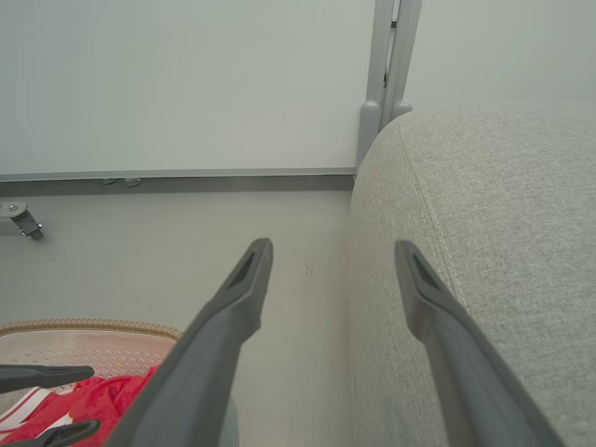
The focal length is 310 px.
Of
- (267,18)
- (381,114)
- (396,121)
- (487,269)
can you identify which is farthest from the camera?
(381,114)

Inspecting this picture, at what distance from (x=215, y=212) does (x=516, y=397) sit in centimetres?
71.2

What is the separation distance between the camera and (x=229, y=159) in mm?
708

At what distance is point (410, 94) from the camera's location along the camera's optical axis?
1.959ft

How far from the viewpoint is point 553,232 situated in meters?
0.169

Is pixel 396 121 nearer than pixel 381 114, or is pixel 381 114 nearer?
pixel 396 121

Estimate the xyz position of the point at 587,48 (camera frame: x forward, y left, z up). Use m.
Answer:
(0.515, -0.552, 0.336)

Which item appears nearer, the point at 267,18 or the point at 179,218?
the point at 267,18

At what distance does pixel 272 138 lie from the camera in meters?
0.671

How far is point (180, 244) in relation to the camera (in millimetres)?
658

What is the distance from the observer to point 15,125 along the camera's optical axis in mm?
653

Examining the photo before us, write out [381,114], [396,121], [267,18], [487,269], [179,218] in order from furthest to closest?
[179,218]
[381,114]
[267,18]
[396,121]
[487,269]

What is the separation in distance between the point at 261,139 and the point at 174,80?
7.79 inches

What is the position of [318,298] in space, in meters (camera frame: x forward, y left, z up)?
(0.545, -0.038, -0.136)

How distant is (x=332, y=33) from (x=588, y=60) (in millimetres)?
505

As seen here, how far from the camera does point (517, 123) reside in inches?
10.49

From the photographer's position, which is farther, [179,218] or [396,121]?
[179,218]

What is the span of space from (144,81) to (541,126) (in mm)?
638

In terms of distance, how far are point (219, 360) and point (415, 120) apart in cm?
32.9

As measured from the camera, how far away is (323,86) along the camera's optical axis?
1.944ft

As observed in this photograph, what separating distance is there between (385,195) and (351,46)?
39.5cm

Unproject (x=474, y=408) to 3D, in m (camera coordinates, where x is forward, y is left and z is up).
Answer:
(0.055, -0.034, -0.036)

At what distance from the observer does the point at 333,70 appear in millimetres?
572
